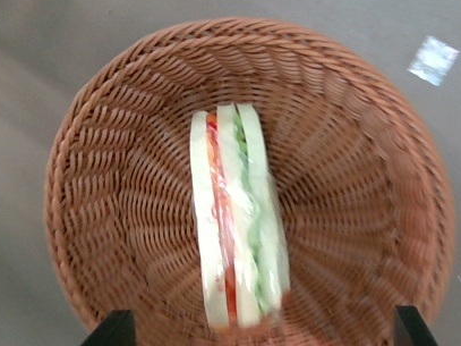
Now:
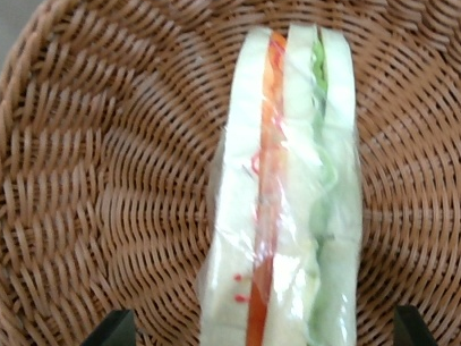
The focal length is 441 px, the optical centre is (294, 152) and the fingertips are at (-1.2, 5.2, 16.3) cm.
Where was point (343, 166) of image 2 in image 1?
[263, 202]
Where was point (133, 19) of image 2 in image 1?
[116, 123]
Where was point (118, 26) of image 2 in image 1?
[108, 130]
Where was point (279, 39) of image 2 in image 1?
[211, 119]
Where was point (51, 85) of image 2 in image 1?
[77, 179]
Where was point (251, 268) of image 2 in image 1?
[223, 272]
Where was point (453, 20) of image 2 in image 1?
[319, 79]
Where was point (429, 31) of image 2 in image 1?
[308, 84]
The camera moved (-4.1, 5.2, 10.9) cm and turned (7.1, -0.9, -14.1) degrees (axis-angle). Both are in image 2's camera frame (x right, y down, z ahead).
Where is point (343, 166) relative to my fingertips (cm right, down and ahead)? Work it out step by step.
Match in image 1: (263, 202)
Lens distortion: small
Without the rotation = (263, 202) rotated by (-7.1, 0.9, 14.1) degrees = (251, 249)
Disparity in x = 251 − 343 = -92 px
Pixels from centre = 251 − 294 = -43 px
Depth = (focal length × move right − pixels from centre × move ahead) ÷ disparity = (441 × (-4.1) − (-43) × 10.9) ÷ (-92) = (-1808.1 − (-468.7)) ÷ (-92) = -1339.4 ÷ (-92) = 14.6 cm
Right of the camera = (x − centre x) × depth ÷ focal length = (343 − 294) × 14.6 ÷ 441 = 1.6 cm
Down from the camera = (y − centre y) × depth ÷ focal length = (166 − 152) × 14.6 ÷ 441 = 0.5 cm
From the fingertips = (right, down, depth) − fingertips = (1.6, 0.5, 14.6) − (-1.2, 5.2, 16.3) = (2.8, -4.7, -1.7) cm
Would closing now pinch that exact spot? no
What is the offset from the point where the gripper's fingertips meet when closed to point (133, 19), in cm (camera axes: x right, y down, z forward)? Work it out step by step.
Match in image 1: (116, 123)
Lens distortion: small
Without the rotation = (116, 123) rotated by (-7.1, 0.9, 14.1) degrees = (131, 136)
Disparity in y = 136 − 19 = 117 px
Pixels from centre = 136 − 152 = -16 px
Depth = (focal length × move down − pixels from centre × move ahead) ÷ disparity = (441 × 5.2 − (-16) × 10.9) ÷ 117 = (2293.2 − (-174.4)) ÷ 117 = 2467.6 ÷ 117 = 21.1 cm
Right of the camera = (x − centre x) × depth ÷ focal length = (133 − 294) × 21.1 ÷ 441 = -7.7 cm
Down from the camera = (y − centre y) × depth ÷ focal length = (19 − 152) × 21.1 ÷ 441 = -6.4 cm
From the fingertips = (right, down, depth) − fingertips = (-7.7, -6.4, 21.1) − (-1.2, 5.2, 16.3) = (-6.5, -11.6, 4.8) cm
Would closing now pinch that exact spot? no
